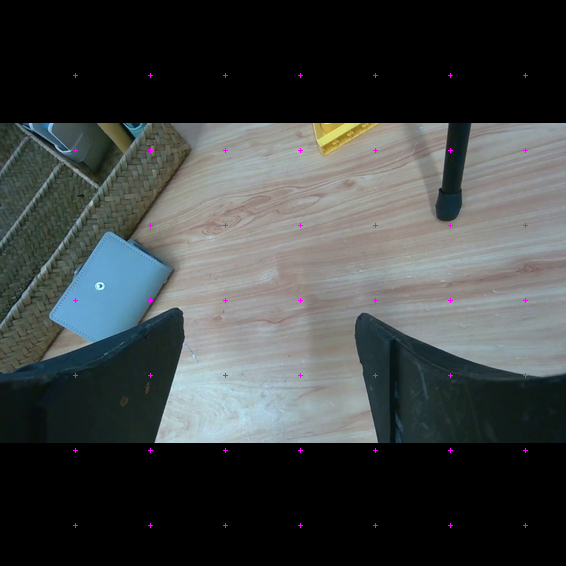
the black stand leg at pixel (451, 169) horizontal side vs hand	Right.
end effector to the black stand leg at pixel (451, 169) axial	0.11 meters.
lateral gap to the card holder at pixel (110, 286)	0.16 meters to the left.
